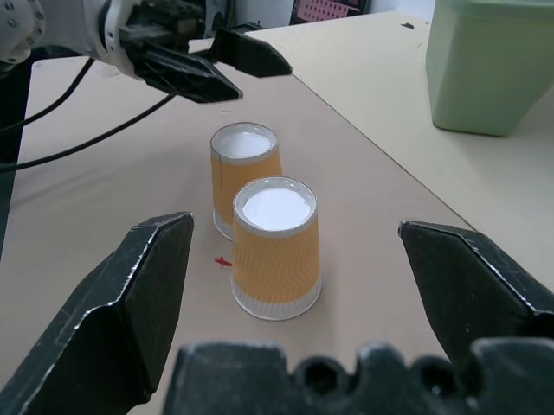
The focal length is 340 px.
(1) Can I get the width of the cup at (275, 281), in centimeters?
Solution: around 5.6 centimeters
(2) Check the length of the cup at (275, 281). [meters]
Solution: around 0.100 meters
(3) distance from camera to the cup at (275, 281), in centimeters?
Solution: around 21.7 centimeters
